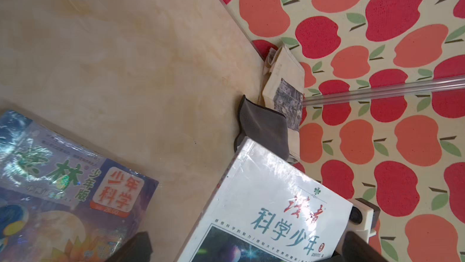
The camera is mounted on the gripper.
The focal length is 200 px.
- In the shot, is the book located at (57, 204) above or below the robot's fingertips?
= above
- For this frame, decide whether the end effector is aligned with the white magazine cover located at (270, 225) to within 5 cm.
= no
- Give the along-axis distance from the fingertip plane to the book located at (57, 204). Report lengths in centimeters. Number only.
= 10.2
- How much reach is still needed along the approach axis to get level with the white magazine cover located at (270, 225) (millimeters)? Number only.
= 62
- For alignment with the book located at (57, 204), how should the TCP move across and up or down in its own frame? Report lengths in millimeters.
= 215 to the left, then 87 down
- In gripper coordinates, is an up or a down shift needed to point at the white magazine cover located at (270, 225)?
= down
